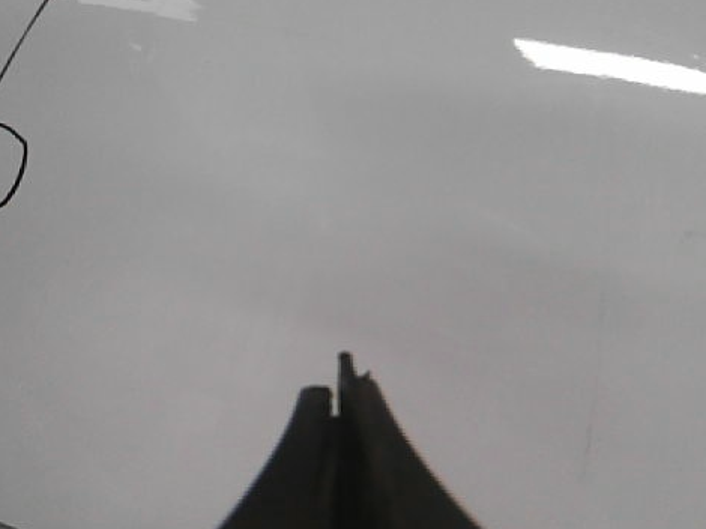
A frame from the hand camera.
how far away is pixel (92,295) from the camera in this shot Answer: 37.8 centimetres or so.
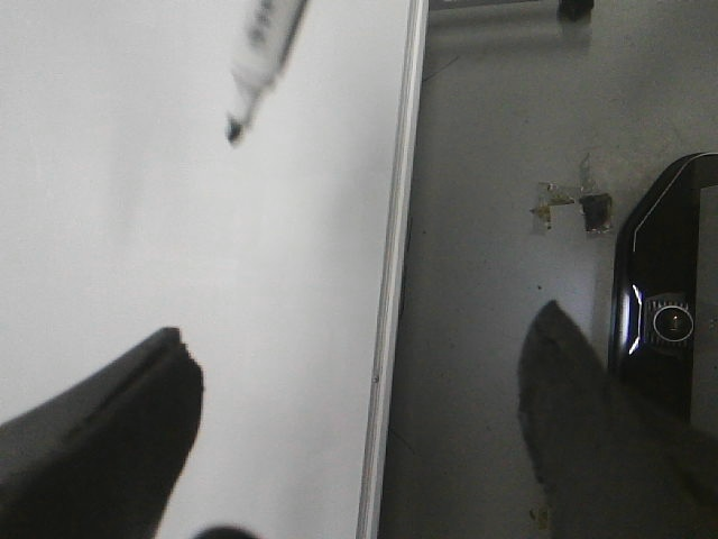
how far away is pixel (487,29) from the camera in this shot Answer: 115.4 centimetres or so.
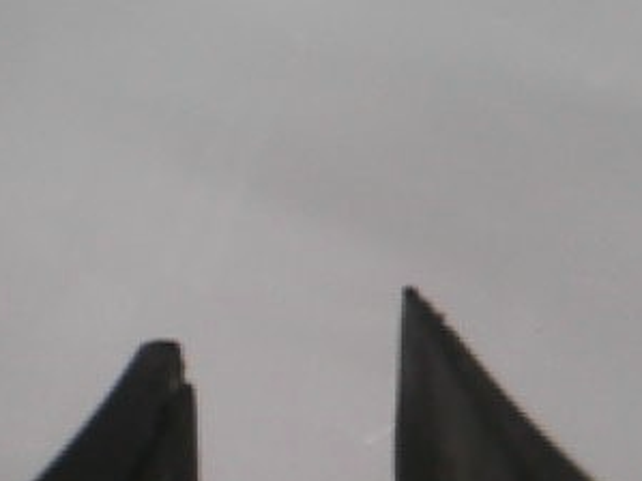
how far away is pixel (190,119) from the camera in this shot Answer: 33.4 centimetres or so.
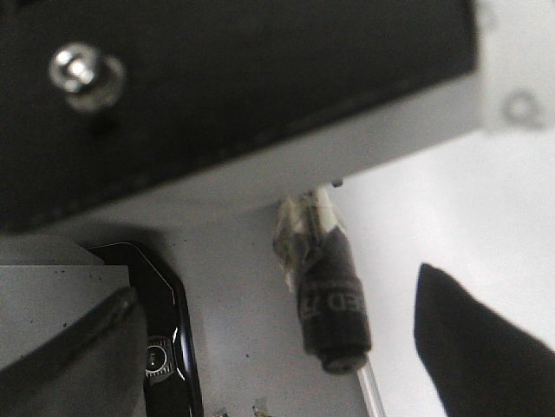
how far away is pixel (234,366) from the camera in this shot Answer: 103.9 centimetres or so.
